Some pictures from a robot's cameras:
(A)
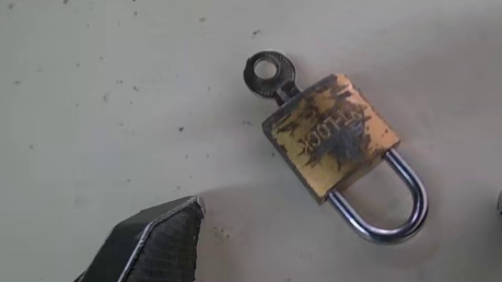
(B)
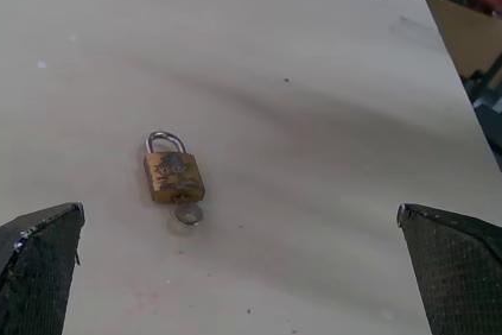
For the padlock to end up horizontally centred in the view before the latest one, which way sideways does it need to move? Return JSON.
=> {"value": "left"}
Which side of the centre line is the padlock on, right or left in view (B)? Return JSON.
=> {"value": "left"}
